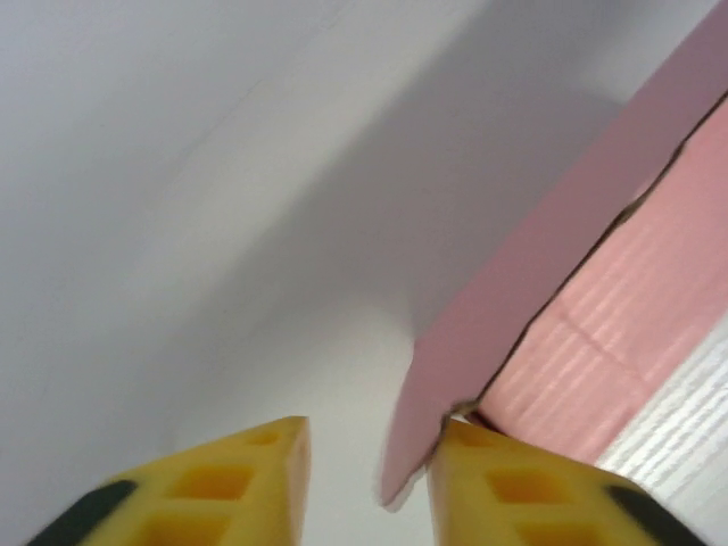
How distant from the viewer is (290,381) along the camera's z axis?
22.1cm

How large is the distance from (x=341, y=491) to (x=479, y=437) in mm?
154

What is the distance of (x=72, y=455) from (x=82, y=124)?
185 mm

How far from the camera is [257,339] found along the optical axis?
226 millimetres

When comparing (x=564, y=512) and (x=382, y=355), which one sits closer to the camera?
(x=564, y=512)

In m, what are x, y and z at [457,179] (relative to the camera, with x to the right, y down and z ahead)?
(0.048, -0.046, 0.218)

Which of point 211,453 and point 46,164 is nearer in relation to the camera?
point 211,453

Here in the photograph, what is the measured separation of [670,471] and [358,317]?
0.151 metres

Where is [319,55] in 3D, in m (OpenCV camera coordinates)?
(-0.022, -0.117, 0.237)

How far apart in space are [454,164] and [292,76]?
0.099 m

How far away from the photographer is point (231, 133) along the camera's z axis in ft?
0.789

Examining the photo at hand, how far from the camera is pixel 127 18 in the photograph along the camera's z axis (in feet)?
0.851

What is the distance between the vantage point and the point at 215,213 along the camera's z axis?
0.777 ft

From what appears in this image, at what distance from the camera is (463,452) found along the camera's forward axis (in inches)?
2.91

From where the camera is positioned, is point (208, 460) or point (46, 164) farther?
point (46, 164)

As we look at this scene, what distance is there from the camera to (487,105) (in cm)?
22.0

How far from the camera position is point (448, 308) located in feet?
0.677
